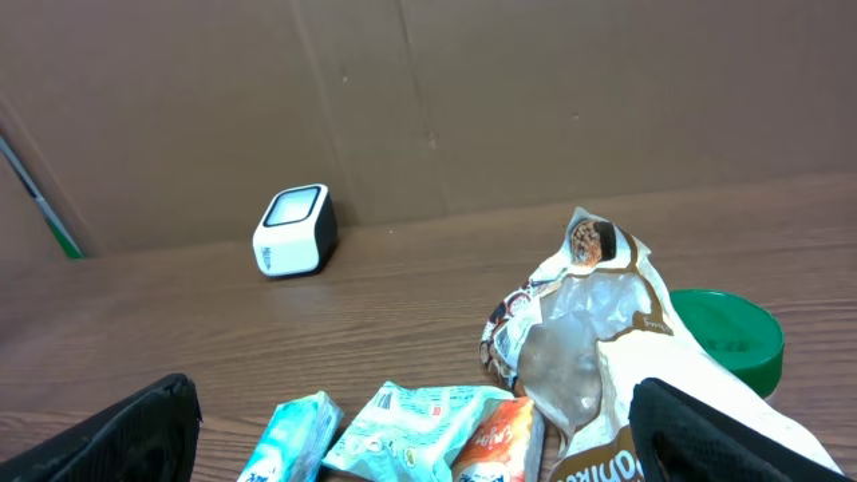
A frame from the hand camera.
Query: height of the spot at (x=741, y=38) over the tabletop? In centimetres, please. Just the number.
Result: 16.6
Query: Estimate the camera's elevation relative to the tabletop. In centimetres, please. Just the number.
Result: 25.4
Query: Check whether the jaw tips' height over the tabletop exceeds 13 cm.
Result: Yes
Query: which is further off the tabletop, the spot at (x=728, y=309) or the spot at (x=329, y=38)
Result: spot at (x=329, y=38)
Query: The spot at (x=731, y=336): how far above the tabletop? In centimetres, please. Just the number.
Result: 8.3
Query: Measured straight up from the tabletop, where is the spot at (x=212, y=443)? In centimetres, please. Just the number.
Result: 0.0
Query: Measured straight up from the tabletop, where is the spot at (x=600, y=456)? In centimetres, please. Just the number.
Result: 7.2
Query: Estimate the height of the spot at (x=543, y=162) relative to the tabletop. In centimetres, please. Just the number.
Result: 5.9
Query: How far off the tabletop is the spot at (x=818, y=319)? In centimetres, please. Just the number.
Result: 0.0
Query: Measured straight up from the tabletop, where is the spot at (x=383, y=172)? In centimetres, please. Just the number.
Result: 7.8
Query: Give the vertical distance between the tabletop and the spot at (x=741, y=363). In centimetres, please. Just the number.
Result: 8.2
